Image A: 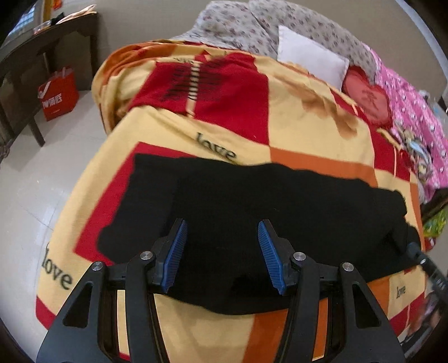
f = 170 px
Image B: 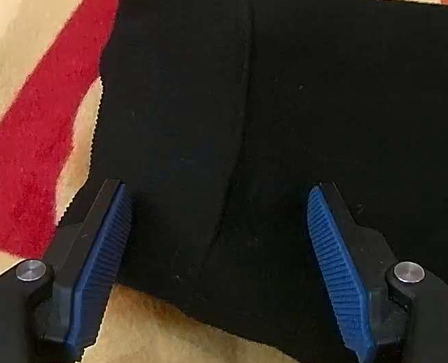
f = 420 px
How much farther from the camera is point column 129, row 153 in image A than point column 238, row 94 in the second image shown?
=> 5.1 cm
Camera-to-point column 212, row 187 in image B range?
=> Roughly 13.0 cm
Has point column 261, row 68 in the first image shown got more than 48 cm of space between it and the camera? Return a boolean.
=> False
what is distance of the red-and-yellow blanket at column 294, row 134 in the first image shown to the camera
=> Roughly 25.3 cm
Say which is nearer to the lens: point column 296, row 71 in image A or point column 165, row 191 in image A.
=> Point column 165, row 191 in image A
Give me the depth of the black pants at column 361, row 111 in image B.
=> Roughly 14.0 cm
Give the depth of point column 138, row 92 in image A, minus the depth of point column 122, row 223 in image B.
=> 13.6 cm
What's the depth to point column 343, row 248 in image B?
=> Roughly 9.5 cm
